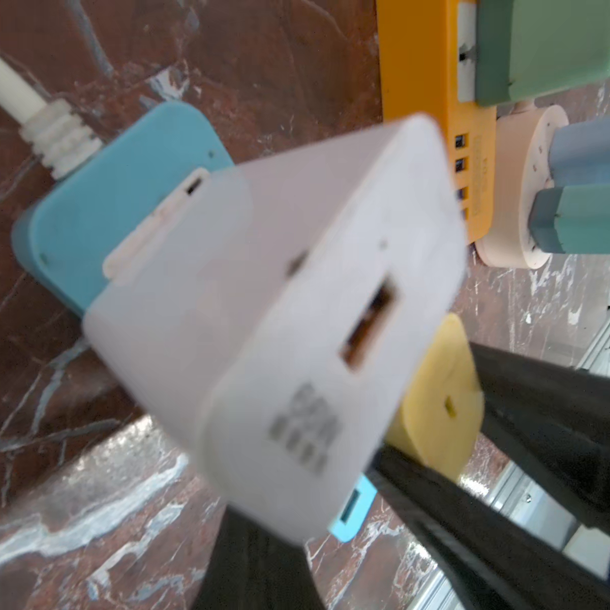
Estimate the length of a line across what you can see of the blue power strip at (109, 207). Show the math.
Real span ≈ 5.0 cm
Edge pixels: (37, 279), (203, 115)
Span in the image = √((203 - 37)² + (279 - 115)²) = 233 px
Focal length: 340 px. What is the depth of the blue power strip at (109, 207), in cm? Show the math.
Distance = focal length · real span / span in the image = 340 · 5.0 / 233 = 7.3 cm
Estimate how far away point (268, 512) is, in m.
0.036
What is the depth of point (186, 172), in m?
0.080
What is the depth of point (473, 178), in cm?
16.4
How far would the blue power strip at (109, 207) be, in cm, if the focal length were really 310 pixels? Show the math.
Distance = focal length · real span / span in the image = 310 · 5.0 / 233 = 6.7 cm
